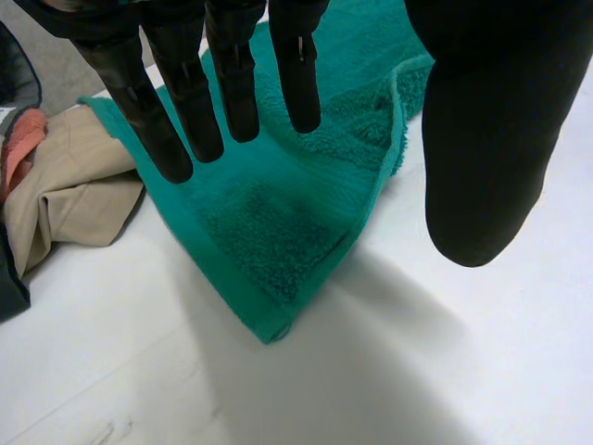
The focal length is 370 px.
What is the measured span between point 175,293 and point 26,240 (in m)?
0.12

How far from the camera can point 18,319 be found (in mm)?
223

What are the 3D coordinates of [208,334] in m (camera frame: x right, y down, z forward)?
(-0.045, 0.054, 0.182)

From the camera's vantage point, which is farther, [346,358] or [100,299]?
[100,299]

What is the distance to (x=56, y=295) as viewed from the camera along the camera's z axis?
0.752ft

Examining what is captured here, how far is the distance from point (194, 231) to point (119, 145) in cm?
8.9

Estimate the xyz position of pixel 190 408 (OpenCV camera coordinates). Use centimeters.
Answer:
(-4.7, 8.0, 15.9)

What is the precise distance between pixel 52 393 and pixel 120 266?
77 mm

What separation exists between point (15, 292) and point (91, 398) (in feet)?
0.33

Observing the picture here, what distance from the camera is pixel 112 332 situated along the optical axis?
7.79 inches

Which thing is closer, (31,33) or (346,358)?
(346,358)

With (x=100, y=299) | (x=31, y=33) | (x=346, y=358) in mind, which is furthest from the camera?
(x=31, y=33)

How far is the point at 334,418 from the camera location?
140mm

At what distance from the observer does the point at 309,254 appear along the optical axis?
190 millimetres

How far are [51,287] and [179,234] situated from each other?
0.09m

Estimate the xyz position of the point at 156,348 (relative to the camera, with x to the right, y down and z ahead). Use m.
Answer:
(-0.072, 0.062, 0.184)

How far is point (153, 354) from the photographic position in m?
0.18

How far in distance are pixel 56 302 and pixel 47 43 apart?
1.553 ft

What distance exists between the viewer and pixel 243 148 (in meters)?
0.27

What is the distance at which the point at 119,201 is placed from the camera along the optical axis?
0.830ft

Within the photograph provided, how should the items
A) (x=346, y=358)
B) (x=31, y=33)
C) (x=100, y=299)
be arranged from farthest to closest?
(x=31, y=33), (x=100, y=299), (x=346, y=358)

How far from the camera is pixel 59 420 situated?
170mm

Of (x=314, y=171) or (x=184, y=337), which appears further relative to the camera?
(x=314, y=171)
